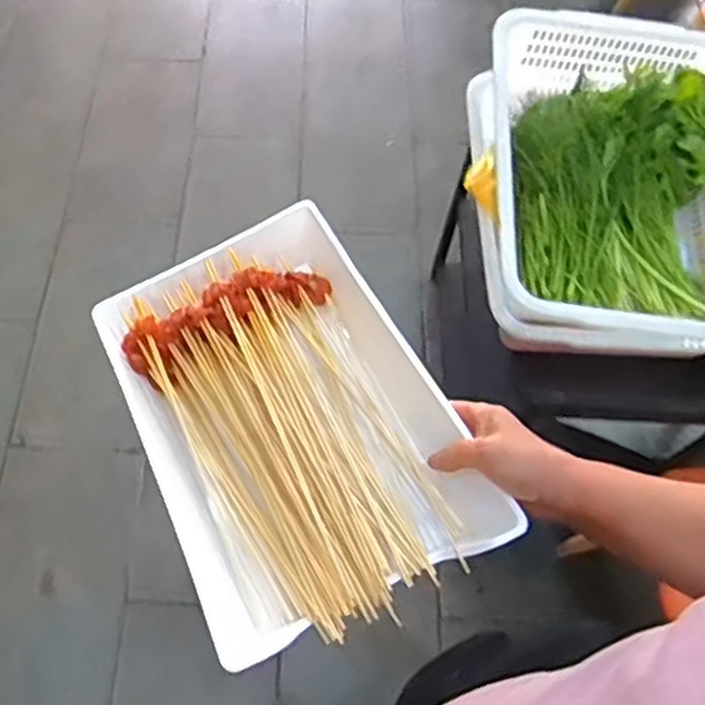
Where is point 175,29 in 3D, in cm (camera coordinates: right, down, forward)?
(-48.7, -88.7, 191.3)

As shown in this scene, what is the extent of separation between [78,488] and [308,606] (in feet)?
3.203

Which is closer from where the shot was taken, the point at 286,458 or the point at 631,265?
the point at 286,458

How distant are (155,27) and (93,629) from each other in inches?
59.61

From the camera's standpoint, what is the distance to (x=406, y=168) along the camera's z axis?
177.7 cm

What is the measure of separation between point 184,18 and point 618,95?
4.360 feet

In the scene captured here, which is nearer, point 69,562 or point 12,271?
point 69,562

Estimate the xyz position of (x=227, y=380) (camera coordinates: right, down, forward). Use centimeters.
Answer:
(-11.9, 2.6, 68.0)

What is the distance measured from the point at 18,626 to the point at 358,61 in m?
1.516

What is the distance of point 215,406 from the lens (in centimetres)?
67.7

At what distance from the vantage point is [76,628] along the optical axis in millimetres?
1316

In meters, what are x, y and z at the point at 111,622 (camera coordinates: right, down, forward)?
(-0.443, 0.493, 1.332)

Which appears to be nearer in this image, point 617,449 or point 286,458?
point 286,458

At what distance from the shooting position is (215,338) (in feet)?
2.249

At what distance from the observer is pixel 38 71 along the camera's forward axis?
6.020 ft

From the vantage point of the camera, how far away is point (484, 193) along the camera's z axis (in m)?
0.970

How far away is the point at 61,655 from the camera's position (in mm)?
1292

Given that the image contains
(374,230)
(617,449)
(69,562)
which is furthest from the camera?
(374,230)

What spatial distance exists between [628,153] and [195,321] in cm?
65.6

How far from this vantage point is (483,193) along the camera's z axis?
972mm

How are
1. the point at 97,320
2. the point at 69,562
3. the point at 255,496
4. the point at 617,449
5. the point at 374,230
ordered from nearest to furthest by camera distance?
the point at 255,496 → the point at 97,320 → the point at 617,449 → the point at 69,562 → the point at 374,230

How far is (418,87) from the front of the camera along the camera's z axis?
5.967 feet

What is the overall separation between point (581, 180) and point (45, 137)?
1371 mm
